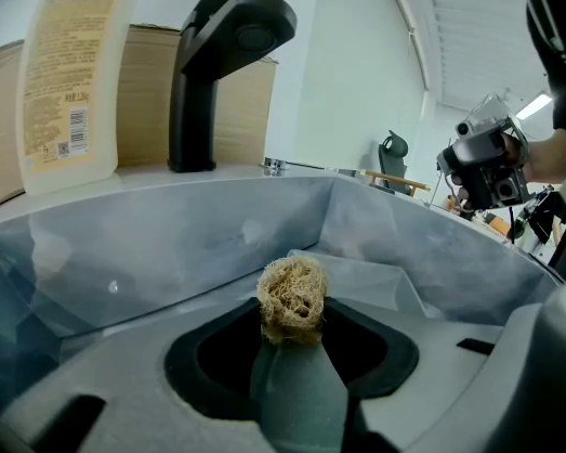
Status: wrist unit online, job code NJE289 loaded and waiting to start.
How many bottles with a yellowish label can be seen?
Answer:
One
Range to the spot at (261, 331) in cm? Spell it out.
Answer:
Ten centimetres
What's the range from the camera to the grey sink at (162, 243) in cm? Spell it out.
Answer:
Thirteen centimetres
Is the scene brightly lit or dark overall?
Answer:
Fairly bright, with whitish indoor light
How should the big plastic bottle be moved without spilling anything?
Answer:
Keep it upright and grip it firmly
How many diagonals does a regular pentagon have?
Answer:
Five
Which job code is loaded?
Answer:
NJE289
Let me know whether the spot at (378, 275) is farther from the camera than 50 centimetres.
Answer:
No
